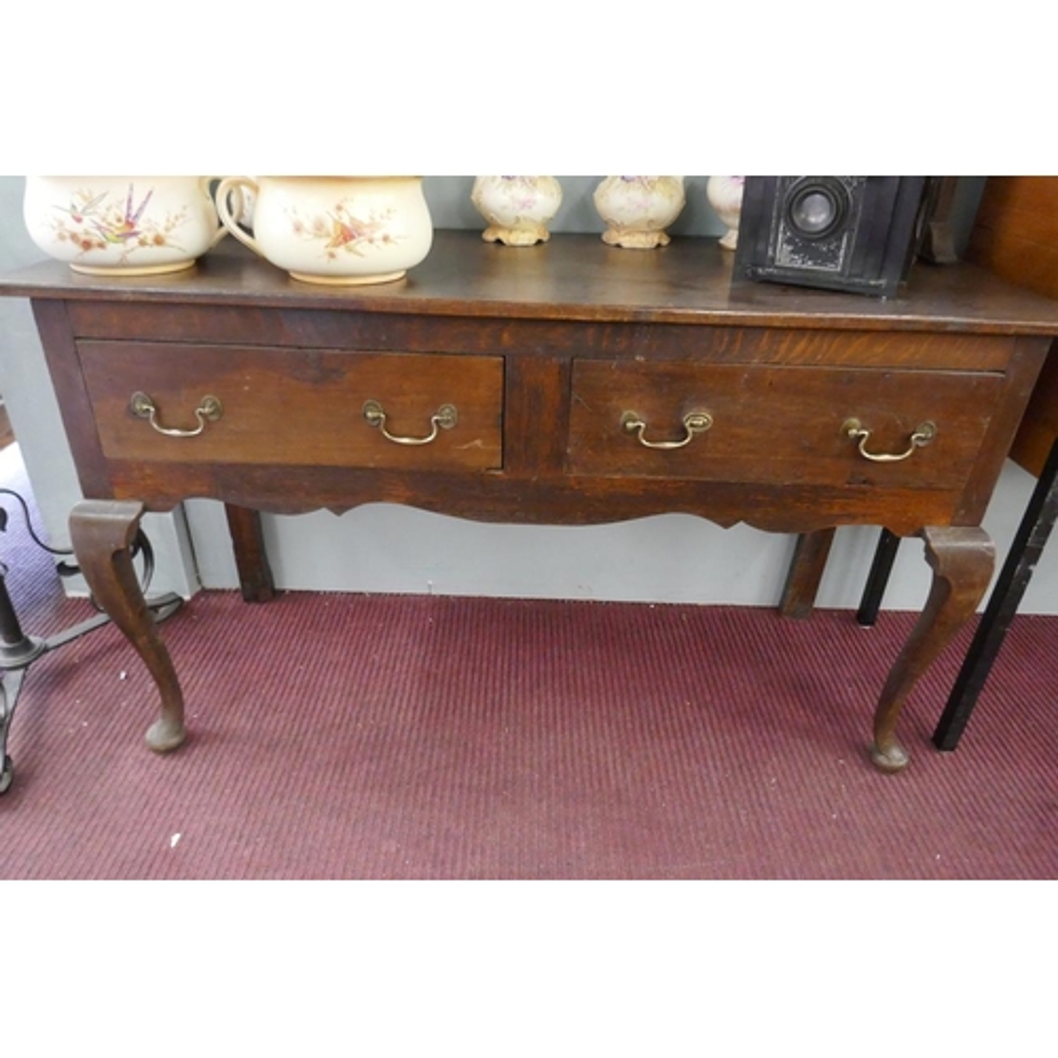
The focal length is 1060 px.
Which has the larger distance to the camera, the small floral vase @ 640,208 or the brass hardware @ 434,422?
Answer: The small floral vase.
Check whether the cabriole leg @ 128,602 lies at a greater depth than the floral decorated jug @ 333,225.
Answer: Yes.
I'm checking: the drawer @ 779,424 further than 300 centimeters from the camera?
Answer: No.
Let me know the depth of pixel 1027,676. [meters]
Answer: 1.953 meters.
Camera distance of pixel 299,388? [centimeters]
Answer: 133.1 centimeters.
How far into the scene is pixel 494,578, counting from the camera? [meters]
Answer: 2.105 meters.
